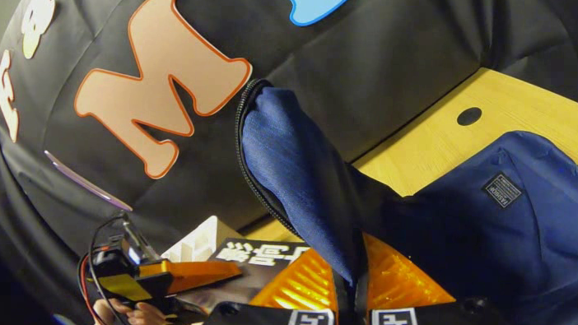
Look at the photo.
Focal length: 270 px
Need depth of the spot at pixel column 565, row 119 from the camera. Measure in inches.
9.1
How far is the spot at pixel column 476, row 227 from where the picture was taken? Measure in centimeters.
23.7
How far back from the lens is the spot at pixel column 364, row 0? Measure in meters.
0.384
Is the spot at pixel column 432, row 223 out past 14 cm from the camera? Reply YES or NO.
YES
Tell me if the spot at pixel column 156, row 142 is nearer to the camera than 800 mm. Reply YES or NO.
YES
